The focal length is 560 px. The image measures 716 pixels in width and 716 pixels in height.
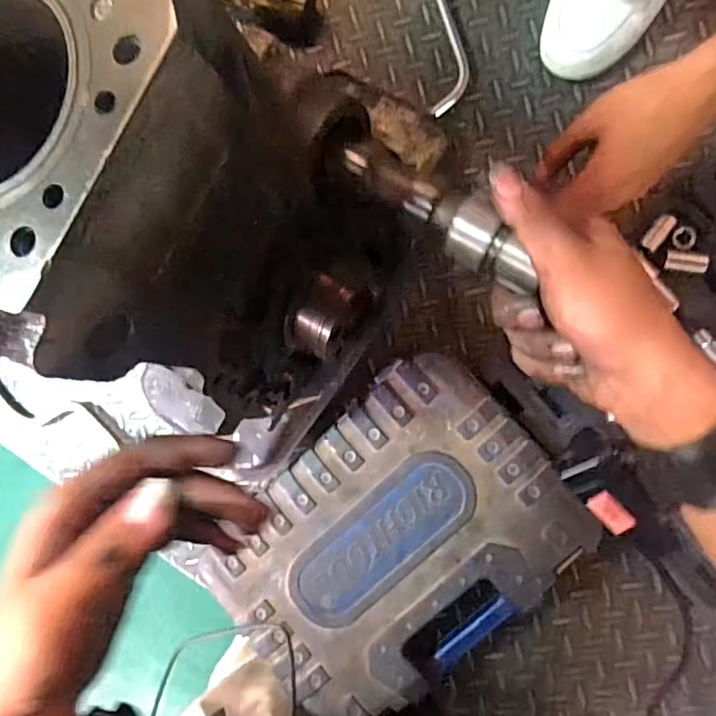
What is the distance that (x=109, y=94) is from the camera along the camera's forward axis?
210 mm

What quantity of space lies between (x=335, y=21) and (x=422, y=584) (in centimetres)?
63.5

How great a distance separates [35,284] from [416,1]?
0.598 meters

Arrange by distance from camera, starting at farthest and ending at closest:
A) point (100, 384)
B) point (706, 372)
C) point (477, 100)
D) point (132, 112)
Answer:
point (100, 384), point (477, 100), point (706, 372), point (132, 112)

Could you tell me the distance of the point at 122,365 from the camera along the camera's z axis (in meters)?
0.288

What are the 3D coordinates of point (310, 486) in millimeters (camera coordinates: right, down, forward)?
(-51, 138, 597)

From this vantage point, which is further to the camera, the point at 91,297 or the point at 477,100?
the point at 477,100

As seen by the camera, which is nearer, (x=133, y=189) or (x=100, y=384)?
(x=133, y=189)

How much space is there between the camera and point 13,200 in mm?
216

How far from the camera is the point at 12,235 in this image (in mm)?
216

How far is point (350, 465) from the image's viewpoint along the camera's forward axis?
1.944 feet

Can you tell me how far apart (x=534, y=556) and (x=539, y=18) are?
57.3 cm

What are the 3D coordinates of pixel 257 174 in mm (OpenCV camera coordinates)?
(-54, -97, 301)

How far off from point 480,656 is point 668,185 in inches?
21.88

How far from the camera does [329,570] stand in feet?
1.935

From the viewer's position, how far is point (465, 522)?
574mm

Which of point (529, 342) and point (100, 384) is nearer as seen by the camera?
point (529, 342)

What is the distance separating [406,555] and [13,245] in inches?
18.71

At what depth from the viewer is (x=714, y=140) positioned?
59.4cm

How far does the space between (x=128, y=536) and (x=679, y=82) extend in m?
0.435

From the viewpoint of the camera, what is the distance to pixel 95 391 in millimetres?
709

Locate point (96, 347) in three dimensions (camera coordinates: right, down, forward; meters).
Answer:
(-0.125, -0.005, 0.266)

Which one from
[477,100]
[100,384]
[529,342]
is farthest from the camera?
[100,384]
